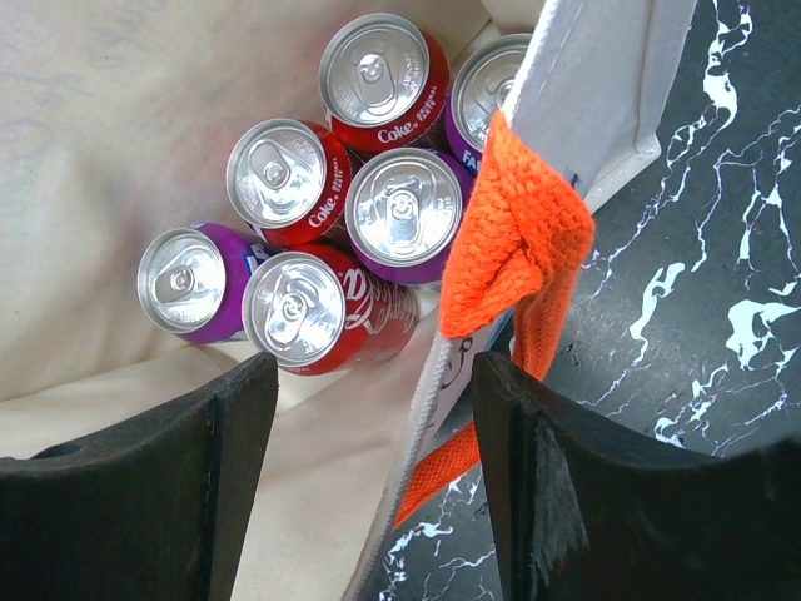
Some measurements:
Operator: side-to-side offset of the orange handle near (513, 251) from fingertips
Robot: It's 1.0in right.
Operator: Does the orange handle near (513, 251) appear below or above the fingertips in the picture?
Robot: The orange handle near (513, 251) appears above the fingertips in the picture.
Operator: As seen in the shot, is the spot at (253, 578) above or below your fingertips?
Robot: In the shot, the spot at (253, 578) is below the fingertips.
